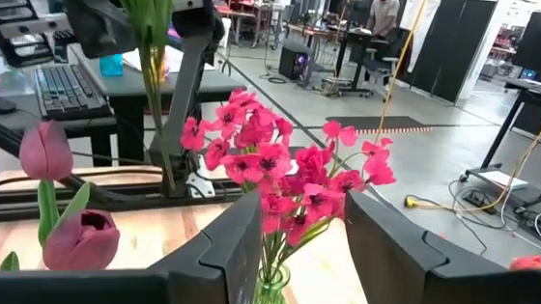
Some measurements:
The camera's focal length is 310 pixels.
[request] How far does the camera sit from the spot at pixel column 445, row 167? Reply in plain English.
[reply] Maybe 3.19m.
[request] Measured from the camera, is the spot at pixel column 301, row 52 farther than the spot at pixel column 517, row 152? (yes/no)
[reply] Yes.
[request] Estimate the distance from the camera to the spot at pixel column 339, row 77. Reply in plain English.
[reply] Depth: 5.16m.
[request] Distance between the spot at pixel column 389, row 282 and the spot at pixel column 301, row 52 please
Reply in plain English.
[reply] Around 5.25m, point to point.
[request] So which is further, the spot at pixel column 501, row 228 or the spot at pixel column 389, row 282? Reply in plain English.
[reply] It would be the spot at pixel column 501, row 228.
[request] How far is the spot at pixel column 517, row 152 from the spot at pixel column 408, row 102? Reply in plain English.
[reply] Around 1.95m.
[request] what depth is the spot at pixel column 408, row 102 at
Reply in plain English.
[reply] 5.19m, roughly.
